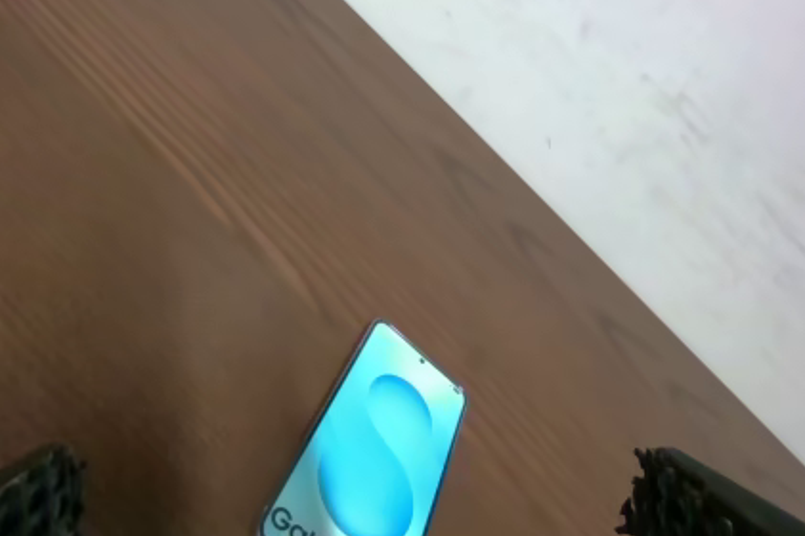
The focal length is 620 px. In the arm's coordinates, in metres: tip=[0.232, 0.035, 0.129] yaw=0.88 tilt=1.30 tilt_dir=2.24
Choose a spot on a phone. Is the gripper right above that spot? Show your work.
Phone: pixel (348, 512)
Going straight down, the gripper lands: below the picture
Offset right in the picture ≈ 0.097 m
Offset up in the picture ≈ 0.065 m
Picture right, in the arm's axes = (cos(yaw), sin(yaw)) = (cos(0.88), sin(0.88)) = (0.637, 0.771)
Picture up, in the arm's axes = (-sin(yaw), cos(yaw)) = (-0.771, 0.637)
Move = offset right × picture right + offset up × picture up = 0.097 × (0.637, 0.771) + 0.065 × (-0.771, 0.637) = (0.012, 0.116) m
Target = tip + move = (0.232, 0.035) + (0.012, 0.116) = (0.244, 0.151) m
Length of the move = √(0.012² + 0.116²) = 0.117 m
Lined up (within 0.02 m)? 0.117 ≥ 0.02, so no
